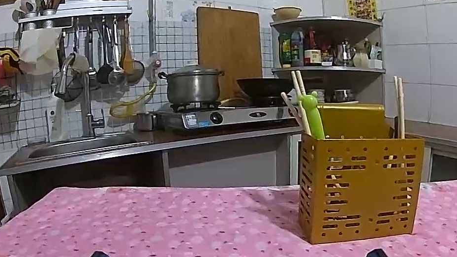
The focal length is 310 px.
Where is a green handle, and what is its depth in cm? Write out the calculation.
Pixel: (309, 103)
Edges: (307, 95), (317, 138)
Size in the image = √((317 − 307)² + (138 − 95)²) = 44 px
Actual size ≈ 5.2 cm
Distance from the camera = focal length × actual size / size in the image = 310 × 5.2 / 44 = 36.6 cm
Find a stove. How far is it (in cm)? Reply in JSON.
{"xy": [227, 116], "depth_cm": 126.1}
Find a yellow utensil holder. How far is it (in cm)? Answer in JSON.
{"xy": [358, 187], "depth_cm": 34.3}
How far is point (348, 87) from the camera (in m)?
2.011
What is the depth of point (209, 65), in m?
1.689
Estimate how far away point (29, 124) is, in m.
1.267
